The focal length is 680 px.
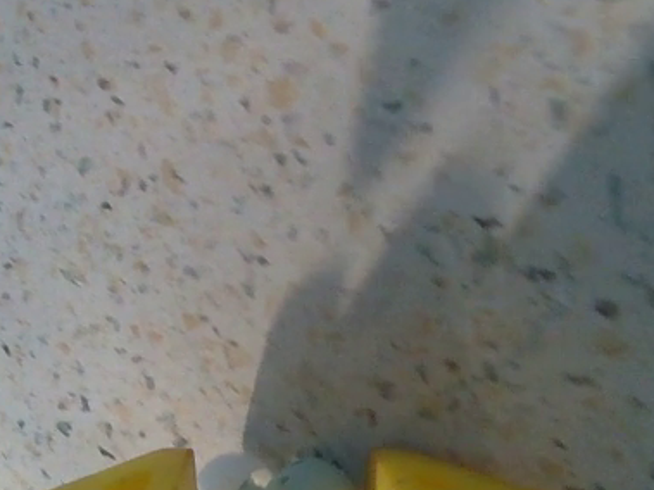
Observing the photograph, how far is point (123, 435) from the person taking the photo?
0.12 m

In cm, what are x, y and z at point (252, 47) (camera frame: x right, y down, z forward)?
(-1.0, -2.7, 9.2)

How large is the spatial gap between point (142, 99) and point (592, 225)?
6.7cm

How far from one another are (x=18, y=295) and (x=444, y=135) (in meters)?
0.09

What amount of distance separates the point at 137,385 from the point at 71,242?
28mm

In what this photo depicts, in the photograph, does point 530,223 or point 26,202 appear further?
point 26,202

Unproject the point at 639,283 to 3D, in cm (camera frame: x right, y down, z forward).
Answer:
(3.3, 0.4, 7.4)

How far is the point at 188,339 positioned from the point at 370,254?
37 mm

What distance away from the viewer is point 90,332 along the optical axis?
12.1 cm

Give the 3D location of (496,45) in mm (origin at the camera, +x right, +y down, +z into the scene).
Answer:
(19, -22, 76)

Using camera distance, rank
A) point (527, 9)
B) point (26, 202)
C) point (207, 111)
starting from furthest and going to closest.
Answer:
point (26, 202) > point (207, 111) > point (527, 9)

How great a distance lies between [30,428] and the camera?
0.451 feet

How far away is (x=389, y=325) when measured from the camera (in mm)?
90

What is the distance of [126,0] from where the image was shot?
10.1cm

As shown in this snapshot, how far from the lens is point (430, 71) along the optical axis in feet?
0.26

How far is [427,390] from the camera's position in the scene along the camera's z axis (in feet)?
0.29

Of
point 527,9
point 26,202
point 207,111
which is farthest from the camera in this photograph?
point 26,202

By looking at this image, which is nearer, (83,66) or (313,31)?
(313,31)

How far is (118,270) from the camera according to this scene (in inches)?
4.49

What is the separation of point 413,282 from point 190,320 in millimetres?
40

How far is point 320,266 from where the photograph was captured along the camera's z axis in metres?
0.09
